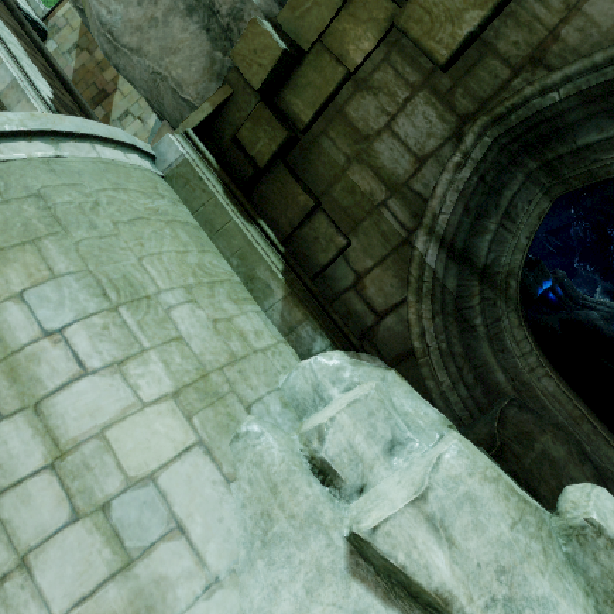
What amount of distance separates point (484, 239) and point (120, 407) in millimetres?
3820

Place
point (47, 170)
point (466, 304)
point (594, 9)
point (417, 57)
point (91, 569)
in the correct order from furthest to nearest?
point (466, 304) → point (417, 57) → point (594, 9) → point (47, 170) → point (91, 569)

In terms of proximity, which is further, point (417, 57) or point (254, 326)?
point (417, 57)

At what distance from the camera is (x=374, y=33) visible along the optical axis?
4.59 meters

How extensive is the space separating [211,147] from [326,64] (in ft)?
5.14

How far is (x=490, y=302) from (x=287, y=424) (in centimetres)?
277

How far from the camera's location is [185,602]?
2500 millimetres

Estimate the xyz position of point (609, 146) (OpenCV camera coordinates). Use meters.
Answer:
(2.68, -1.45, 4.43)

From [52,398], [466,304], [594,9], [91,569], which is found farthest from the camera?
[466,304]

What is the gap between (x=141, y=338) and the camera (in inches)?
125

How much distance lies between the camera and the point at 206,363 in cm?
340

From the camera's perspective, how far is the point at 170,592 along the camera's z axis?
8.19 feet

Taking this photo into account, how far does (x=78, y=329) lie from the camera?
9.78 feet

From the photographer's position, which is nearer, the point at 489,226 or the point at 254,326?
the point at 254,326

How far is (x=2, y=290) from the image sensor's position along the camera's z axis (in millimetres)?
2882

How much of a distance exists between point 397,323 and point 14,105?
710 centimetres

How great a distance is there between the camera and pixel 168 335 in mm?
3317

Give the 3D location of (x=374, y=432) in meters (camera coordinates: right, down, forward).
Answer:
(0.46, 0.90, 3.30)

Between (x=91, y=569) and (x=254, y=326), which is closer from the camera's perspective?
(x=91, y=569)

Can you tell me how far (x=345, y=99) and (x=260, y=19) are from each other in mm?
1220

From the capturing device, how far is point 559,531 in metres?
3.21

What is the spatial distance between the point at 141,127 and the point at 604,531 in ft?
44.7

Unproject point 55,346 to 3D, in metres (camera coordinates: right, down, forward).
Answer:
(-1.70, 0.27, 2.86)
